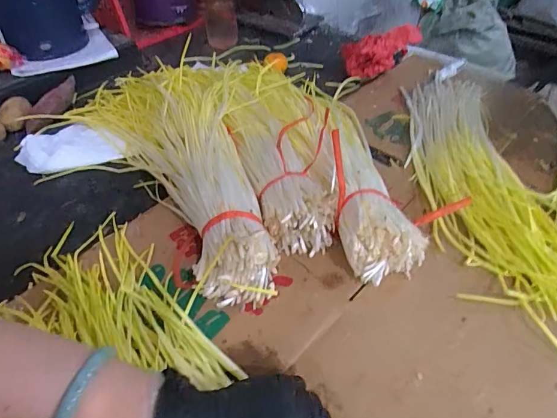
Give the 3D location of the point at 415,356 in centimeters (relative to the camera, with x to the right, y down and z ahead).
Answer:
(14.4, 15.5, 41.6)

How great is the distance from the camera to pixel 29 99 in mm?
732

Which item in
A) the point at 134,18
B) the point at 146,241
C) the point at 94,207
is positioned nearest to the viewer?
the point at 146,241

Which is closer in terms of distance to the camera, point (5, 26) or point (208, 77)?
point (208, 77)

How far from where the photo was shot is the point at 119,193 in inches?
24.09

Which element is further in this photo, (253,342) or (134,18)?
(134,18)

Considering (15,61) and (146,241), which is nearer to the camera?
(146,241)

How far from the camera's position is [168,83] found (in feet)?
2.18

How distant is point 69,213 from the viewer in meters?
0.59

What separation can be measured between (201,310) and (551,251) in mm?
424

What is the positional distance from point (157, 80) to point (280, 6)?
47.0cm

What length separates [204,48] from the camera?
1066 millimetres

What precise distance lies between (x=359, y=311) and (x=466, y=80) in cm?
55.0

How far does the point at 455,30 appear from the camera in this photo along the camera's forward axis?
1.24 metres

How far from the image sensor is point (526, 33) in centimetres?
215.7

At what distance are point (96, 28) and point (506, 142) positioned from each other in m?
0.90

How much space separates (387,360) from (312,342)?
0.264ft

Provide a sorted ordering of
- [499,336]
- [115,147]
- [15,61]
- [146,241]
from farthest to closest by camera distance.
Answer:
1. [15,61]
2. [115,147]
3. [146,241]
4. [499,336]

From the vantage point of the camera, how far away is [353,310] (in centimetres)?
45.3

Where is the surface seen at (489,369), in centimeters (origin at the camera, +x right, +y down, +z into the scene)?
(21.5, 16.3, 40.4)

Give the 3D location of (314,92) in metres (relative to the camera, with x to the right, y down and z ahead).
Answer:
(0.072, -0.234, 0.784)

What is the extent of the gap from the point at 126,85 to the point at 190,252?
0.43 meters

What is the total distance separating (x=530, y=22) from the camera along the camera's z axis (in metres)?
2.11
